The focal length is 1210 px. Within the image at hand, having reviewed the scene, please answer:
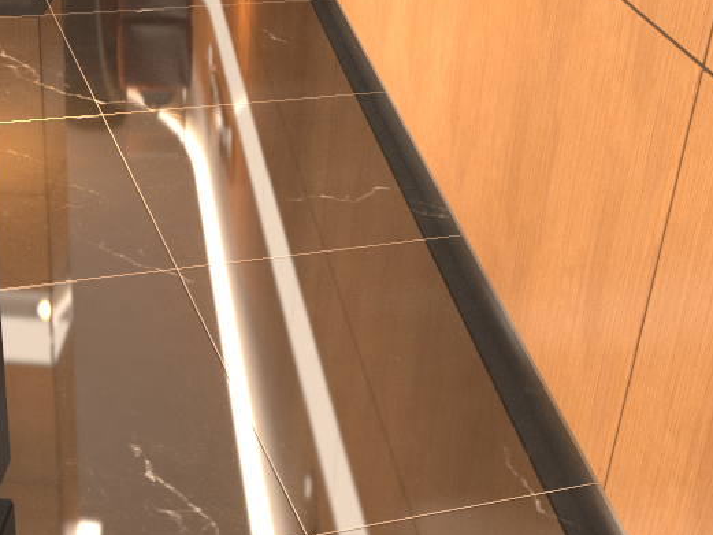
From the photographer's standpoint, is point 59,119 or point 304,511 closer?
point 304,511

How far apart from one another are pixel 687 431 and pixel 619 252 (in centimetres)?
37

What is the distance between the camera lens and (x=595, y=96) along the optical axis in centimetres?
228

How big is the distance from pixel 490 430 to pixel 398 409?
0.20 metres

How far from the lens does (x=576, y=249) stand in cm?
239

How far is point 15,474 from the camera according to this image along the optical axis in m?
2.33

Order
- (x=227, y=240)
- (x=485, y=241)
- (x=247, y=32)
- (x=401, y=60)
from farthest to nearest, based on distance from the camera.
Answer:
(x=247, y=32) → (x=401, y=60) → (x=227, y=240) → (x=485, y=241)

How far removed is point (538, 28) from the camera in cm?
256

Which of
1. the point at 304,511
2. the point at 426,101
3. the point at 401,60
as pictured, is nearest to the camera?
the point at 304,511

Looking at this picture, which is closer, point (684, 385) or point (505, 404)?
point (684, 385)

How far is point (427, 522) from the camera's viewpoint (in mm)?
2330

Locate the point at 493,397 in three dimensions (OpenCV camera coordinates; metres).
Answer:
(0.30, 0.28, 2.70)

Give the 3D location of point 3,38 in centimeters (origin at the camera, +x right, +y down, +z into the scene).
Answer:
(-130, -84, 436)

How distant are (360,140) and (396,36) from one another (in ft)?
1.12

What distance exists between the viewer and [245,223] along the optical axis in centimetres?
329

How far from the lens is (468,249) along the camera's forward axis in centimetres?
327

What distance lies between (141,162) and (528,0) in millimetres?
1407

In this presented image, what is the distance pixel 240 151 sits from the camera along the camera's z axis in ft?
12.1

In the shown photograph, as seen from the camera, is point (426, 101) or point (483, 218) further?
point (426, 101)

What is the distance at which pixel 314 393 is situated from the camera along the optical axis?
8.69 ft

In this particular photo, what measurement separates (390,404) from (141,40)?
91.1 inches

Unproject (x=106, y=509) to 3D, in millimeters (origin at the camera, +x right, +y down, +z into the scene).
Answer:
(-472, 457, 2270)

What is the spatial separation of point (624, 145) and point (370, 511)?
0.83 metres
